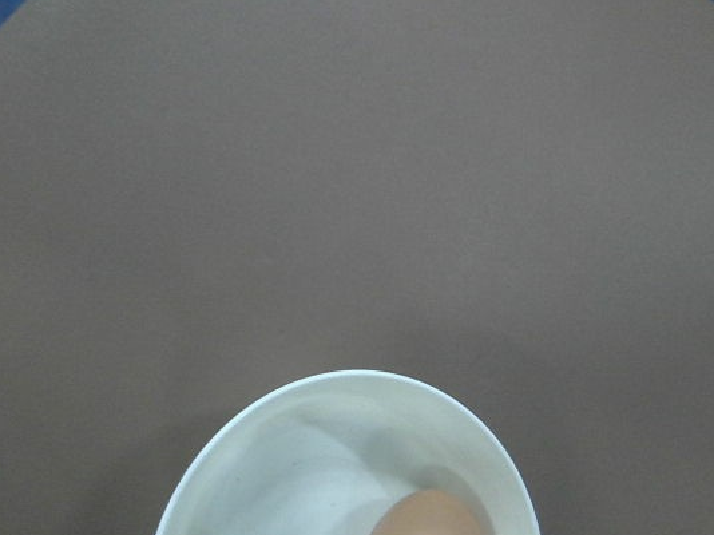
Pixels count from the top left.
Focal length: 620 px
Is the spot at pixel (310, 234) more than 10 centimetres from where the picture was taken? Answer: yep
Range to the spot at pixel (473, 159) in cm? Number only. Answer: 27.8
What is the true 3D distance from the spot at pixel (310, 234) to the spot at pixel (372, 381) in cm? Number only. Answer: 7.0
